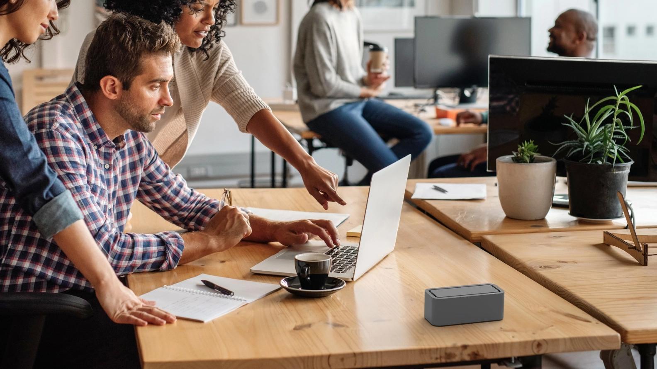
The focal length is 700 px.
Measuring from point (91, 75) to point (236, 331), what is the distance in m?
0.74

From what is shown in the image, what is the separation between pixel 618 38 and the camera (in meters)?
4.65

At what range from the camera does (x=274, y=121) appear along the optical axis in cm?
205

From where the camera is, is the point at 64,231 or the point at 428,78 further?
the point at 428,78

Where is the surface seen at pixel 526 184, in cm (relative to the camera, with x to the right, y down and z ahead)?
(51, 0, 179)

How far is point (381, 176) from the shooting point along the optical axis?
1.33m

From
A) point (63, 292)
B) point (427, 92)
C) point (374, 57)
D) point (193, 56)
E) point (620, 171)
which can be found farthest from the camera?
point (427, 92)

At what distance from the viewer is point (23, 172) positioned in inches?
48.8

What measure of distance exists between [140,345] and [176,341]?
0.05m

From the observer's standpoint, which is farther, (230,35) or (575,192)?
(230,35)

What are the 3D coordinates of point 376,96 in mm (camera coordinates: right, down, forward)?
(298, -548, 4359)

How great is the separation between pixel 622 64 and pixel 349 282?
1061 millimetres

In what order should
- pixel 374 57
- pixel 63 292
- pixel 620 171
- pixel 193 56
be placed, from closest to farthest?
pixel 63 292 → pixel 620 171 → pixel 193 56 → pixel 374 57

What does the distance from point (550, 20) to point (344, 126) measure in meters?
2.64

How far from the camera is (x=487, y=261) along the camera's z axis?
1507 mm

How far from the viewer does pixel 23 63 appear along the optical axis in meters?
5.59

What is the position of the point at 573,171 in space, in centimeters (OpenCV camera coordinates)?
(62, -3, 178)

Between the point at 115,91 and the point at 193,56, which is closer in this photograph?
the point at 115,91

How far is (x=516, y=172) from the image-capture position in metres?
1.79

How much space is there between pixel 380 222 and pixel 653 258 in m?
0.59

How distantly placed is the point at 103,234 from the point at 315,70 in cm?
249

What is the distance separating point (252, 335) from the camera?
3.60 feet

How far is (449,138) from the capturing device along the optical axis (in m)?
4.60
